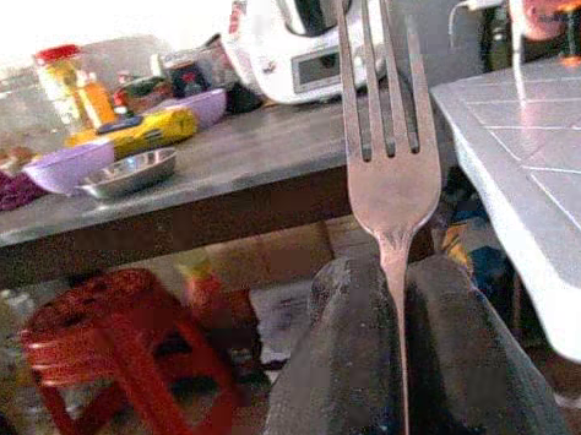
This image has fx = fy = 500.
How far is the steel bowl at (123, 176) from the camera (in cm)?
69.5
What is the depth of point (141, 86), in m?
1.114
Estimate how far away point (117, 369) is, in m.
0.968
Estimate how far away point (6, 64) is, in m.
1.208
